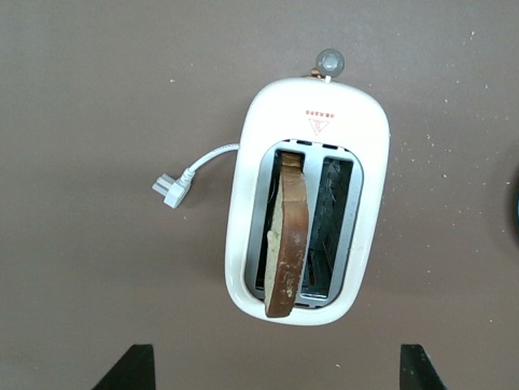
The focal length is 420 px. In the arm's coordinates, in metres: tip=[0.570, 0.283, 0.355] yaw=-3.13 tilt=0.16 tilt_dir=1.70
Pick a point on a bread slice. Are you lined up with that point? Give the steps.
Bread slice: pixel (288, 234)
Where the gripper would land: (286, 241)
Error right in the picture ≈ 0.001 m
Error up in the picture ≈ 0.004 m
Picture right, in the arm's axes = (cos(yaw), sin(yaw)) = (cos(-3.13), sin(-3.13)) = (-1.000, -0.012)
Picture up, in the arm's axes = (-sin(yaw), cos(yaw)) = (0.012, -1.000)
Move = error right · picture right + error up · picture up = 0.001 · (-1.000, -0.012) + 0.004 · (0.012, -1.000) = (-0.001, -0.004) m
Target = tip + move = (0.570, 0.283) + (-0.001, -0.004) = (0.569, 0.279) m
Distance to move = √((-0.001)² + (-0.004)²) = 0.004 m
Lined up (within 0.02 m)? 0.004 < 0.02, so yes
